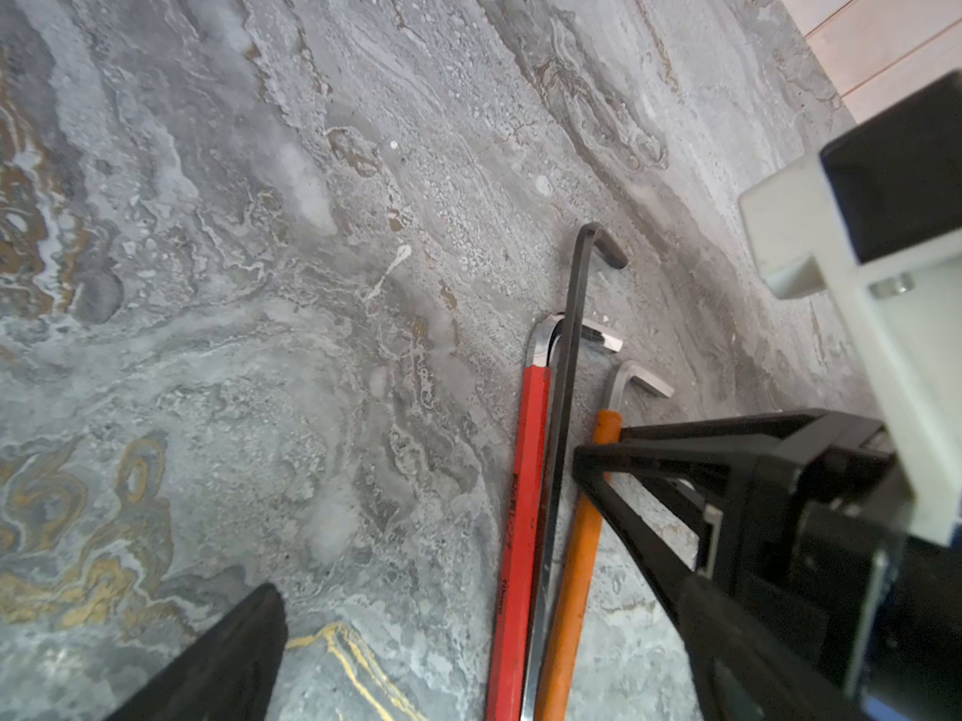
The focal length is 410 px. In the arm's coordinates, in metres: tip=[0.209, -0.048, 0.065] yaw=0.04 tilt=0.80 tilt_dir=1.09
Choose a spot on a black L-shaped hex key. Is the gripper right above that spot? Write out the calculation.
Black L-shaped hex key: pixel (594, 236)
Where the gripper would land: (401, 555)
Offset right in the picture ≈ 0.089 m
Offset up in the picture ≈ 0.133 m
Picture right, in the arm's axes = (cos(yaw), sin(yaw)) = (cos(0.04), sin(0.04)) = (0.999, 0.040)
Picture up, in the arm's axes = (-sin(yaw), cos(yaw)) = (-0.040, 0.999)
Move = offset right * picture right + offset up * picture up = 0.089 * (0.999, 0.040) + 0.133 * (-0.040, 0.999) = (0.084, 0.136) m
Target = tip + move = (0.209, -0.048) + (0.084, 0.136) = (0.293, 0.088) m
Length of the move = sqrt(0.084^2 + 0.136^2) = 0.160 m
Lined up (within 0.02 m)? 0.160 >= 0.02, so no
